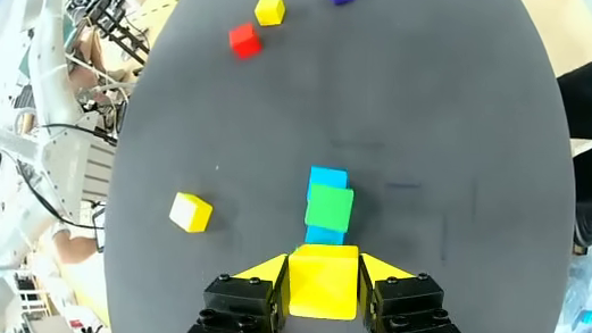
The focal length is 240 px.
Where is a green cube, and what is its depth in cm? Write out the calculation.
Position in the image: (331, 204)
Edges: (307, 203), (350, 211)
Apparent size = √((350 − 307)² + (211 − 203)²) = 44 px
True size ≈ 3.0 cm
Depth = focal length × true size / apparent size = 240 × 3.0 / 44 = 16.4 cm
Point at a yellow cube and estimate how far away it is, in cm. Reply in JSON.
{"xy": [271, 7], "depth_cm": 24.8}
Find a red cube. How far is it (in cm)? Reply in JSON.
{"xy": [246, 42], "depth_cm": 24.5}
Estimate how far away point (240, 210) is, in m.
0.231
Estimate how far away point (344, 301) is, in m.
0.093
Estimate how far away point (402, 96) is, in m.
0.240
